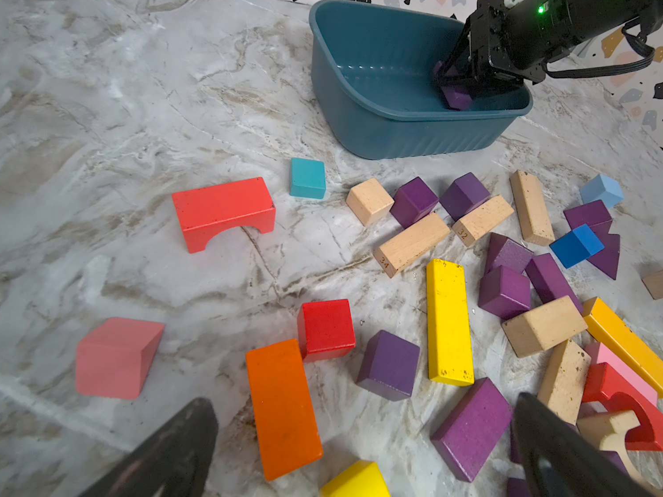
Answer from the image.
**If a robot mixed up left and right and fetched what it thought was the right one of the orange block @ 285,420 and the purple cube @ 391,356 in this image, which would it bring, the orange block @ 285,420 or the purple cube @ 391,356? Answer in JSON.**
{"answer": "the orange block"}

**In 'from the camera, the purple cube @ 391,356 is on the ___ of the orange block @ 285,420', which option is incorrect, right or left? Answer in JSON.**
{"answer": "left"}

